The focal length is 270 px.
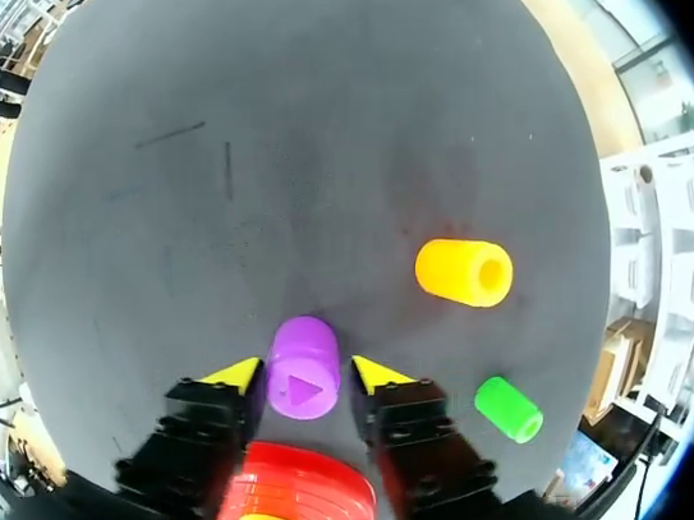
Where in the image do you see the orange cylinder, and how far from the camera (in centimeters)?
(465, 274), 10.0 centimeters

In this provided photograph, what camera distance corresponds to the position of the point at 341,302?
0.15 meters

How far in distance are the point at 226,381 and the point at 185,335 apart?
3.09 inches

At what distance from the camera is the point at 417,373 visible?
152mm

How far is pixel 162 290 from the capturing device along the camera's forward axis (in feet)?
0.45

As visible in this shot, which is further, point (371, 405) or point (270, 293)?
point (270, 293)

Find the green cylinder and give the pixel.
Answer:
(509, 408)

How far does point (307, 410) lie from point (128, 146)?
198mm

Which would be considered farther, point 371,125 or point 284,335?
point 371,125

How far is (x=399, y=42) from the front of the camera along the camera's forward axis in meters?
0.14

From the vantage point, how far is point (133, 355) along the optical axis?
136 millimetres

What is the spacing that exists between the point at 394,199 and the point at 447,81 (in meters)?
0.10

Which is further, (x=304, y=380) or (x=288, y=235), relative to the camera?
(x=288, y=235)

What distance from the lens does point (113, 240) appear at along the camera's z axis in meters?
0.13

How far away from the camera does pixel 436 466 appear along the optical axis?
5.2 centimetres

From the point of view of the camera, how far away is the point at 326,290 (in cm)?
14.5

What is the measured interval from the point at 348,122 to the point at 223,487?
173 millimetres

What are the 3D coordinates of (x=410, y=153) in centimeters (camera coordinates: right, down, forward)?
(3.8, -6.1, 14.5)

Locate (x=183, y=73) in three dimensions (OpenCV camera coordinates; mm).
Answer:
(-110, -134, 130)
